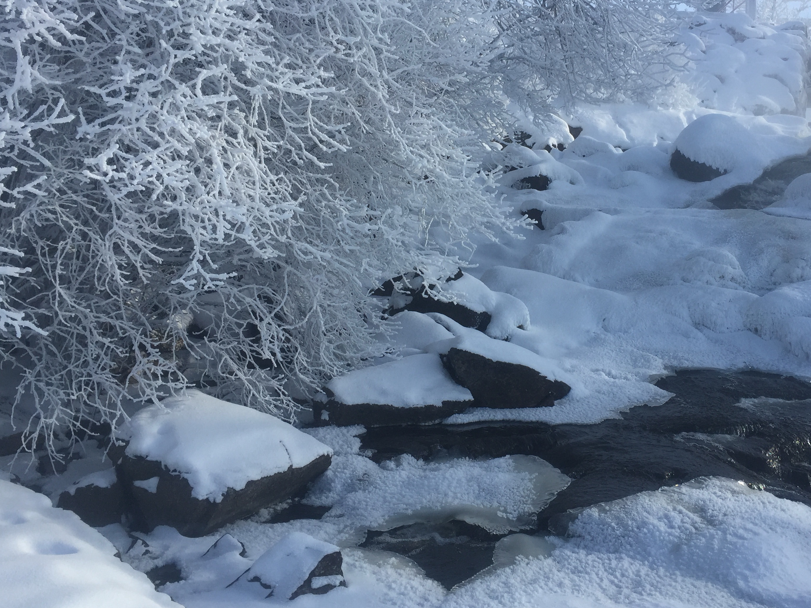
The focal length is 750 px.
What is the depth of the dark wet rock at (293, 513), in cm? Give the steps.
Edges: (272, 514), (330, 509)
Physical size ≈ 31.1 cm
Size in pixels = sqrt((330 - 272)^2 + (514 - 509)^2) = 58 px
Distance = focal length * physical size / size in pixels = 750 * 31.1 / 58 = 402.2 cm
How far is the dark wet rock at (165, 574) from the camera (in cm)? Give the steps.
Edges: (148, 578), (181, 569)
Physical size ≈ 15.1 cm
Size in pixels = sqrt((181 - 148)^2 + (578 - 569)^2) = 34 px
Distance = focal length * physical size / size in pixels = 750 * 15.1 / 34 = 333.1 cm
